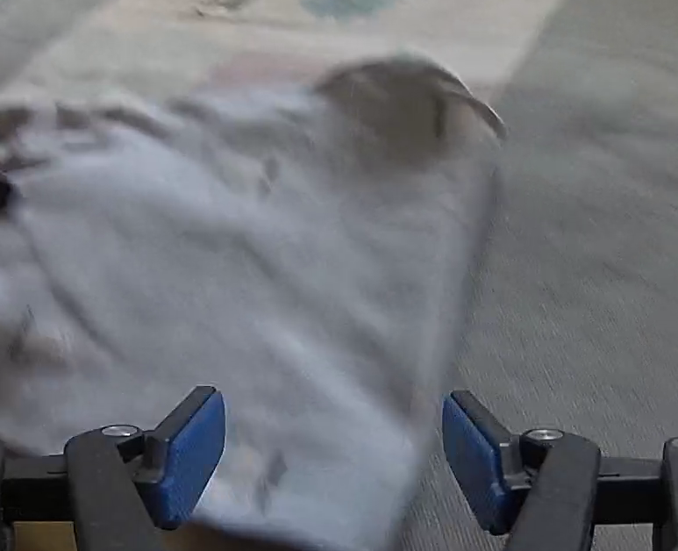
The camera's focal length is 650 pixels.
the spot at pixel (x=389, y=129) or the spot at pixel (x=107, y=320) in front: The spot at pixel (x=107, y=320)
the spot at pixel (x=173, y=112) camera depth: 32.0 centimetres
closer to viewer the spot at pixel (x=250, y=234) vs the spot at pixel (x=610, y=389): The spot at pixel (x=610, y=389)
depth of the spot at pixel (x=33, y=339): 23.2 centimetres
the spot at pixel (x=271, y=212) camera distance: 25.9 centimetres
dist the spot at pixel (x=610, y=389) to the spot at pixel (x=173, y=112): 24.5 centimetres
